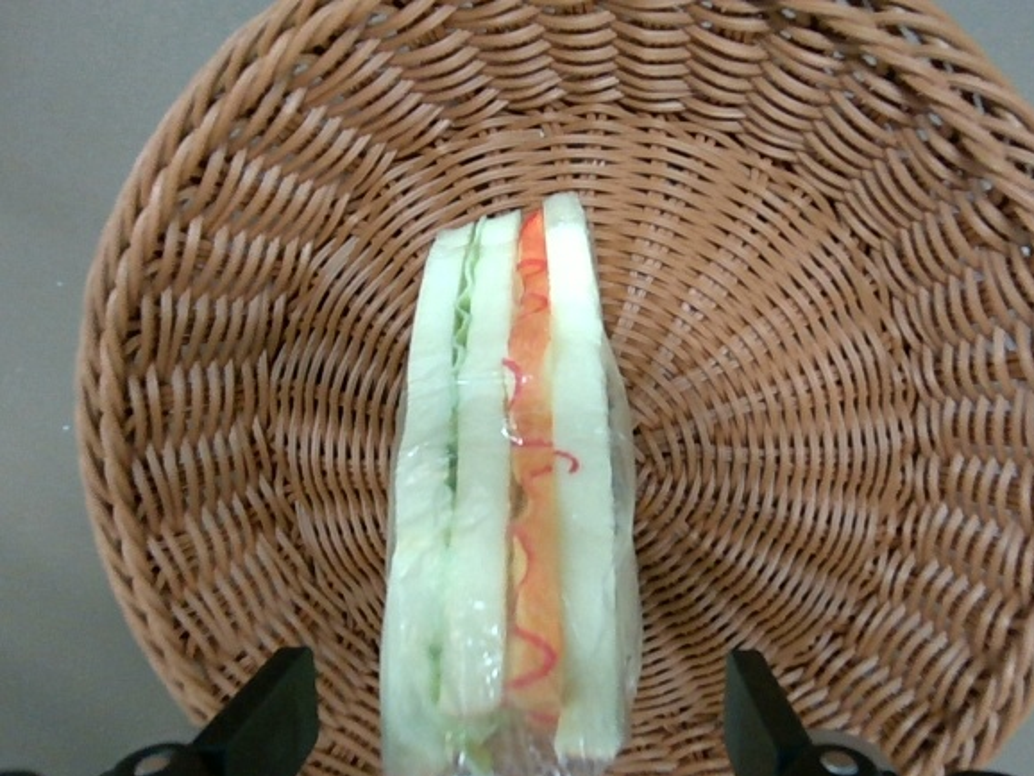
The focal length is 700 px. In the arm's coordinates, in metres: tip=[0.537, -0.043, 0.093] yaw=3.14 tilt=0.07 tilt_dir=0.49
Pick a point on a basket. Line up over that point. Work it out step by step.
Basket: at (859, 358)
Spot straight below the gripper: (525, 660)
Gap right in the image ≈ 0.099 m
Gap up in the image ≈ 0.063 m
Image right, in the arm's axes = (cos(yaw), sin(yaw)) = (cos(3.14), sin(3.14)) = (-1.000, 0.002)
Image up, in the arm's axes = (-sin(yaw), cos(yaw)) = (-0.002, -1.000)
Move = gap right * image right + gap up * image up = 0.099 * (-1.000, 0.002) + 0.063 * (-0.002, -1.000) = (-0.099, -0.063) m
Goal = tip + move = (0.537, -0.043) + (-0.099, -0.063) = (0.438, -0.106) m
Distance to move = sqrt((-0.099)^2 + (-0.063)^2) = 0.117 m
Already lined up (within 0.02 m)? 0.117 >= 0.02, so no
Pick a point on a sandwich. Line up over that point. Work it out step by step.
Sandwich: at (516, 537)
Spot straight below the gripper: (525, 660)
Gap right in the image ≈ 0.000 m
Gap up in the image ≈ 0.034 m
Image right, in the arm's axes = (cos(yaw), sin(yaw)) = (cos(3.14), sin(3.14)) = (-1.000, 0.002)
Image up, in the arm's axes = (-sin(yaw), cos(yaw)) = (-0.002, -1.000)
Move = gap right * image right + gap up * image up = 0.000 * (-1.000, 0.002) + 0.034 * (-0.002, -1.000) = (0.000, -0.034) m
Goal = tip + move = (0.537, -0.043) + (0.000, -0.034) = (0.537, -0.077) m
Distance to move = sqrt(0.000^2 + (-0.034)^2) = 0.034 m
Already lined up (within 0.02 m)? 0.034 >= 0.02, so no
